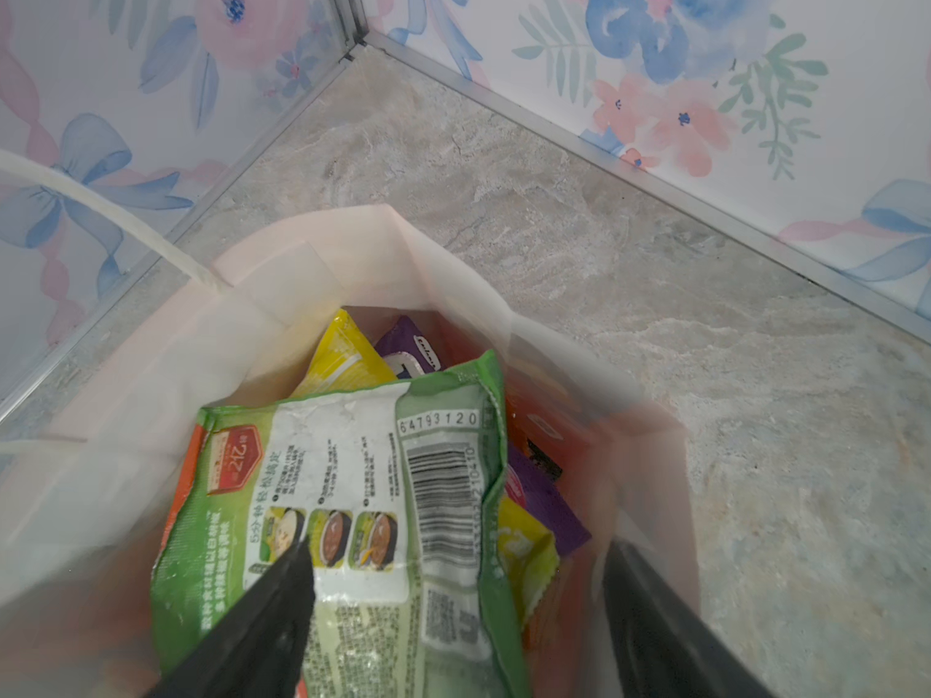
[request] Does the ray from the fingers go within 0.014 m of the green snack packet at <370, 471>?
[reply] no
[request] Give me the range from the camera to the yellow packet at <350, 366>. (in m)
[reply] 0.178 m
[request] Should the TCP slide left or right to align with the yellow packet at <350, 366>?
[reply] left
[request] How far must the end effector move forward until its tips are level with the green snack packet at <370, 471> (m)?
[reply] 0.047 m
